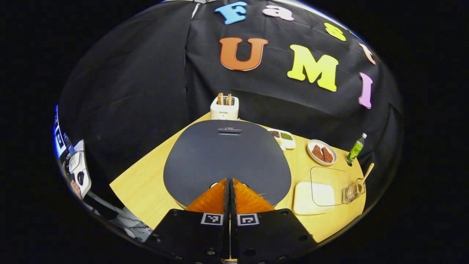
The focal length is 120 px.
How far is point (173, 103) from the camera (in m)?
0.725
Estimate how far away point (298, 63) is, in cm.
47.8
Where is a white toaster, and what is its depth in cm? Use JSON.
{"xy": [224, 108], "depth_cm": 44.6}
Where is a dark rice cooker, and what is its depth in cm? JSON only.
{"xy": [227, 154], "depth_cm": 18.2}
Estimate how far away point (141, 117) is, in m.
0.588
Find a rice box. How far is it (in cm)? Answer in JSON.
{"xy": [314, 193], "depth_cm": 26.6}
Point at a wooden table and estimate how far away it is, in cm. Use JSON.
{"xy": [146, 190], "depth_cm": 23.2}
